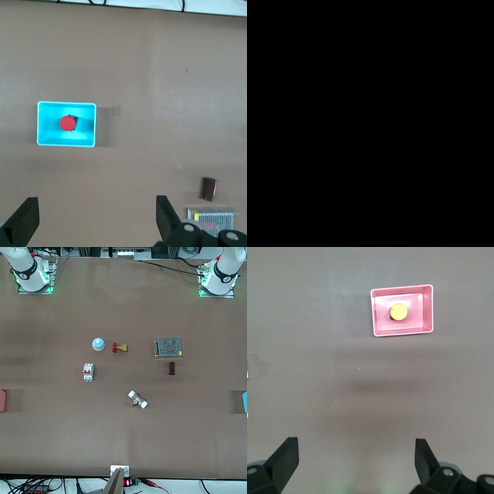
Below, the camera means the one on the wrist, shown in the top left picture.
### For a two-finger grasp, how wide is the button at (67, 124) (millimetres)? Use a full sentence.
The real-world width of the button at (67, 124) is close to 38 mm.

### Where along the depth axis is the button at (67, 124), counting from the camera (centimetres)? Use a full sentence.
The distance from the camera to the button at (67, 124) is 48.0 cm.

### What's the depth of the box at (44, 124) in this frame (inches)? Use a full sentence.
The box at (44, 124) appears at a camera distance of 20.9 in.

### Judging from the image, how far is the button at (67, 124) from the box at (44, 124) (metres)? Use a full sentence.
From the button at (67, 124) to the box at (44, 124) it is 0.088 m.

